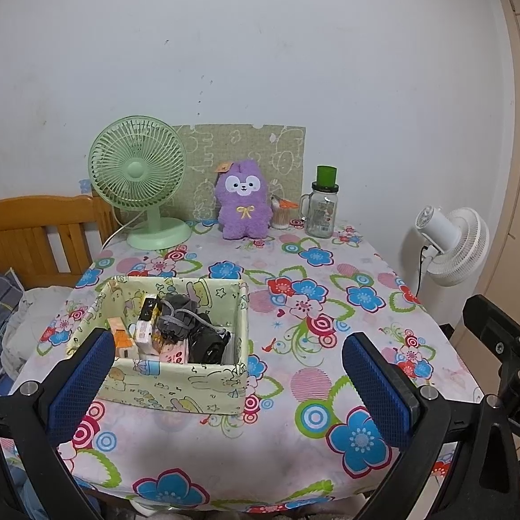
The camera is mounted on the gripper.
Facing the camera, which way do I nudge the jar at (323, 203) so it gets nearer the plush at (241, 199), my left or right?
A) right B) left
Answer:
A
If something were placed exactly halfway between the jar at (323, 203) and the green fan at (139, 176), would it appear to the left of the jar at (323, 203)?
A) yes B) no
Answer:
A
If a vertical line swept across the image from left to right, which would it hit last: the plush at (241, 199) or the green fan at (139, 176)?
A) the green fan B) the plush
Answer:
B
